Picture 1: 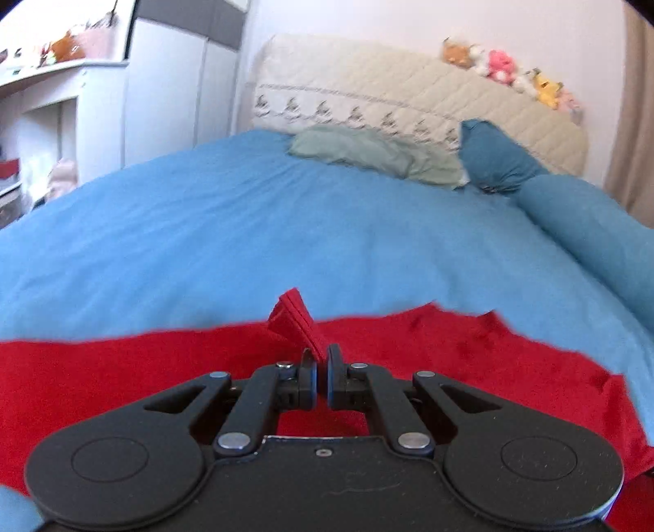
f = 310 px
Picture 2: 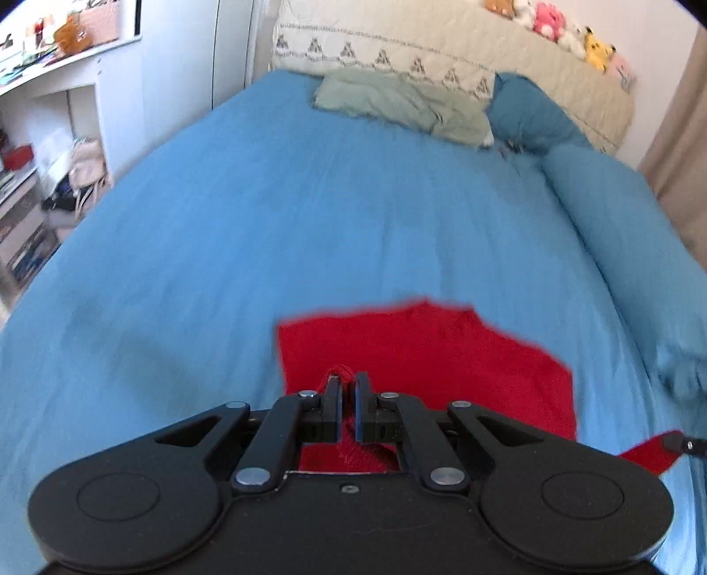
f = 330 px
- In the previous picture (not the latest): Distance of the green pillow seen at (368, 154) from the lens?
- about 97.2cm
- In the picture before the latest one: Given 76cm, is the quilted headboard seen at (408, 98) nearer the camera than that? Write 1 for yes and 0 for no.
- 0
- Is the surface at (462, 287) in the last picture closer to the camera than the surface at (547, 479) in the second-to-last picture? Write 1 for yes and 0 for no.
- 0
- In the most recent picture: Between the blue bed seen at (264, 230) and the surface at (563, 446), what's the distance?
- about 52.9cm
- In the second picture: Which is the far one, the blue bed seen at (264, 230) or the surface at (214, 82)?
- the surface at (214, 82)
